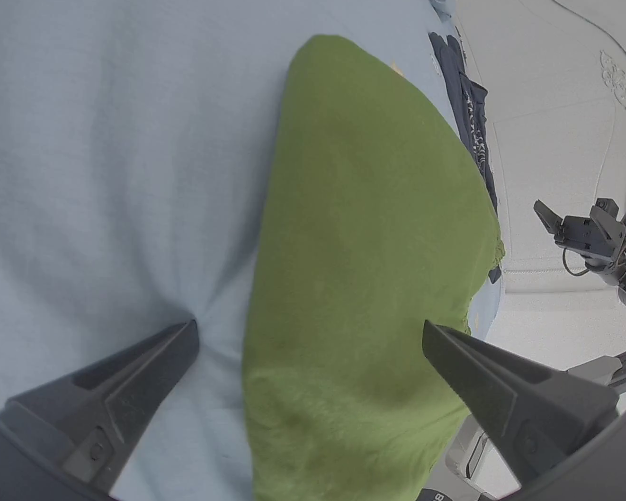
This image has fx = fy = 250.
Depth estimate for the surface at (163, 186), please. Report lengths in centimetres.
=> The camera is 7.4 centimetres from the surface at (163, 186).
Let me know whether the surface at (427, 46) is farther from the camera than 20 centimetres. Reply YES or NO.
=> YES
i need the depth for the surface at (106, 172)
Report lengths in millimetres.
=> Estimated at 60 millimetres.
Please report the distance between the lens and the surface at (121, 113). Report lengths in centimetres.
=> 6.0 centimetres or so.
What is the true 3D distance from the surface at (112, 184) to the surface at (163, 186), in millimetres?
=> Roughly 17 millimetres in a straight line.
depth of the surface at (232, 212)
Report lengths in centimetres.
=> 9.3 centimetres or so.
